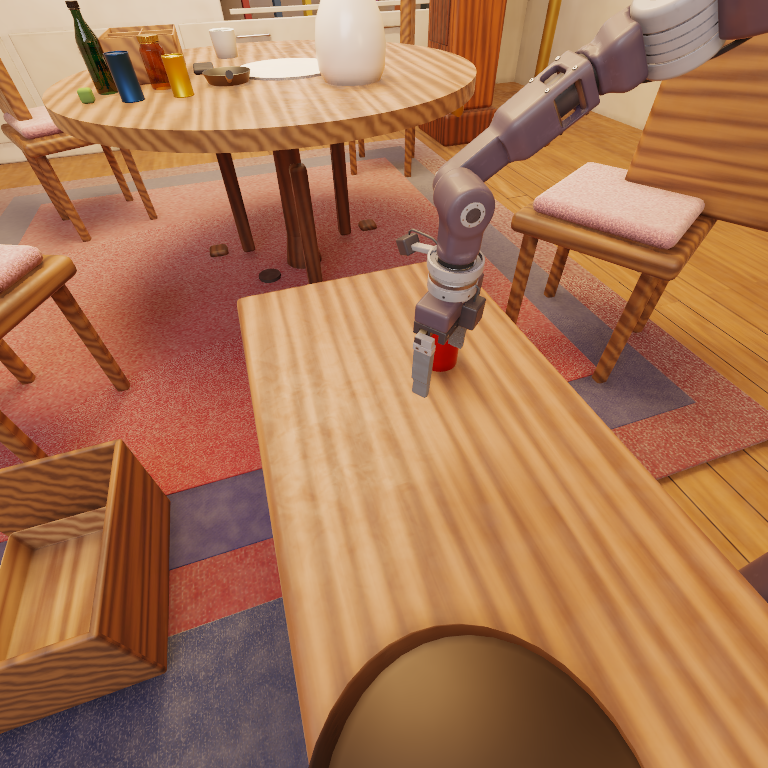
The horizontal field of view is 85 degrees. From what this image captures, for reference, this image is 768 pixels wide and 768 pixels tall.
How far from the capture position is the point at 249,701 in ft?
2.748

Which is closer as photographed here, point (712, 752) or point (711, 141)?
point (712, 752)

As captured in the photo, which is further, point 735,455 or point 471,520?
point 735,455

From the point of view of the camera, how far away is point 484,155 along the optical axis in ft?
1.494

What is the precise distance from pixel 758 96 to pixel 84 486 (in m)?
1.872

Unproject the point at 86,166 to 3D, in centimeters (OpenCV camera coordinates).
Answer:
(-220.5, -161.2, 309.3)

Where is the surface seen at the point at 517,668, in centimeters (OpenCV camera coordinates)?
(13.8, 29.5, 43.2)

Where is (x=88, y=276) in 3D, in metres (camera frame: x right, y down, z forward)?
(-1.386, -0.504, 1.958)

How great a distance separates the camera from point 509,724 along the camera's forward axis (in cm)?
40.1

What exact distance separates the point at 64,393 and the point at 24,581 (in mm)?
690

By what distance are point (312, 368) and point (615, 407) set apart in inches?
40.23

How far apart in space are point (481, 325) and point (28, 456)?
3.976 ft

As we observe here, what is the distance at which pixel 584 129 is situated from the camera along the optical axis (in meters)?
3.485

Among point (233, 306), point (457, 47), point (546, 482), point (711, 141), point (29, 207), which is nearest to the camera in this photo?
point (546, 482)

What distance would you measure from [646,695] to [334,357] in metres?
0.721

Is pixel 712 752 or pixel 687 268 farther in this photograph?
pixel 687 268

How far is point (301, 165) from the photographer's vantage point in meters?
1.466

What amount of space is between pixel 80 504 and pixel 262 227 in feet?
5.568

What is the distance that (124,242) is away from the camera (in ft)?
7.167

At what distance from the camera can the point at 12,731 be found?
31.97 inches

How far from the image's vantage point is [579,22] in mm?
3759

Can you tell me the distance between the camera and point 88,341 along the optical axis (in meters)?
1.275

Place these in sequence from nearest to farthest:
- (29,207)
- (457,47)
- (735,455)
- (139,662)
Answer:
(139,662) < (735,455) < (29,207) < (457,47)
